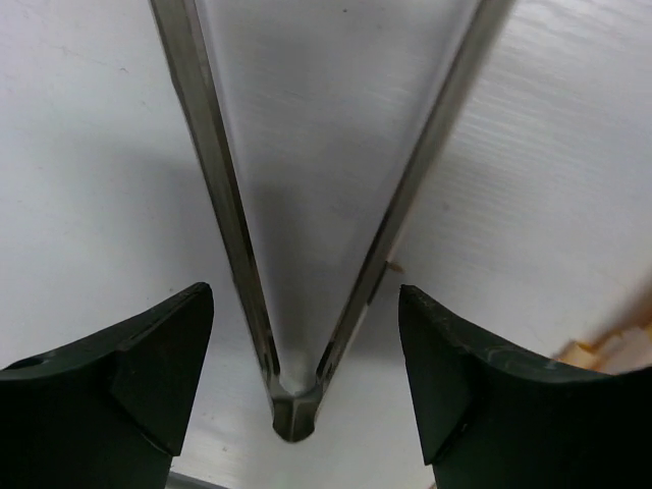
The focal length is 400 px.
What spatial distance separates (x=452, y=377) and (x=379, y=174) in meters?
0.063

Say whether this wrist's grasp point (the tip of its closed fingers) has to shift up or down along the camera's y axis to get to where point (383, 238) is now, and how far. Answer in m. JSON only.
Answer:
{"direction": "up", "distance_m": 0.020}

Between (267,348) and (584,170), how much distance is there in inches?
5.24

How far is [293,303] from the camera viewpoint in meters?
0.158

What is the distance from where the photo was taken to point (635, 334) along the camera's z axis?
0.138m

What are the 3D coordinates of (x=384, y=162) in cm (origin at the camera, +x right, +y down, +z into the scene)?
(2.0, -2.6, 12.1)

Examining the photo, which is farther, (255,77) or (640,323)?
(640,323)

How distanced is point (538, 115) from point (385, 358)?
4.18 inches

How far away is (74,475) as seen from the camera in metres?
0.072

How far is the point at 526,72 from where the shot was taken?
0.337 ft

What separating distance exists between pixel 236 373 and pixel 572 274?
0.142 m

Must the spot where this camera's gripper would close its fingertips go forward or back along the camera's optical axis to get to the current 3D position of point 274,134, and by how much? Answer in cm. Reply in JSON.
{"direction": "back", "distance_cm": 2.8}

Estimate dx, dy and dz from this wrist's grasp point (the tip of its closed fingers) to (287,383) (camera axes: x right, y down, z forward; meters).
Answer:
(-0.009, 0.046, 0.035)

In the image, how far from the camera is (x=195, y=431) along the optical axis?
219 millimetres

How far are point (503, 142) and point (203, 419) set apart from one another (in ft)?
0.628

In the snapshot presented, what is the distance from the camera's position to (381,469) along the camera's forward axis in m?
0.212

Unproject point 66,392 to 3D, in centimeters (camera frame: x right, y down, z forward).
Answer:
(-4.2, 2.4, 6.6)

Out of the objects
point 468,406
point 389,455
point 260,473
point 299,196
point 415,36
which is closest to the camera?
point 468,406

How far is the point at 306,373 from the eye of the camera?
17.9 cm

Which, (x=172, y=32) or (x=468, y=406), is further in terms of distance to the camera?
(x=172, y=32)

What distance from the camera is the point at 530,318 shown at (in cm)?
14.6

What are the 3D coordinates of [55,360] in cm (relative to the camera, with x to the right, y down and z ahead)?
(-5.2, 2.2, 7.8)

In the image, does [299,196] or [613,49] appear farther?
[299,196]

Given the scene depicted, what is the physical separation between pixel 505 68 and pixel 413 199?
43 millimetres

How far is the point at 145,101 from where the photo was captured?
12.1cm

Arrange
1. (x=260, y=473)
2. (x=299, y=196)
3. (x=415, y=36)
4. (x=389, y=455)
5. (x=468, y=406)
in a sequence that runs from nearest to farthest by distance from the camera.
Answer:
1. (x=468, y=406)
2. (x=415, y=36)
3. (x=299, y=196)
4. (x=389, y=455)
5. (x=260, y=473)

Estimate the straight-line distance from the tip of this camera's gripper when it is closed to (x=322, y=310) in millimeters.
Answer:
13
